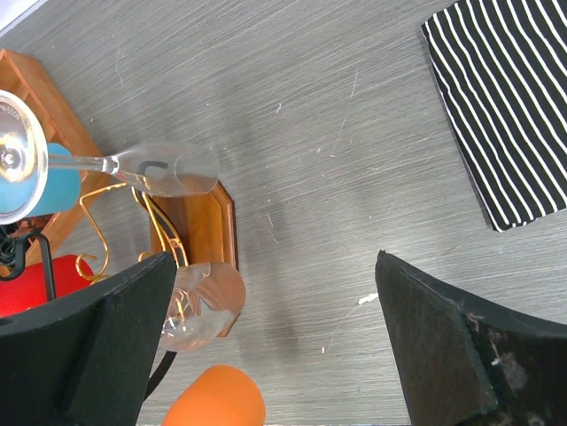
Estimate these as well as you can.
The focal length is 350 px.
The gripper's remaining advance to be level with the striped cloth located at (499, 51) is 24.1 cm.
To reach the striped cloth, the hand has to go right.
